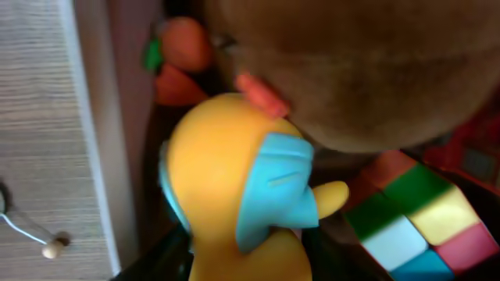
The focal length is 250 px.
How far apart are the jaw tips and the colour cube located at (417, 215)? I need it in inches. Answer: 3.2in
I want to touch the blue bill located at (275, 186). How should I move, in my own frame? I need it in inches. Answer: Right by 0.3in, up by 1.1in, back by 0.3in
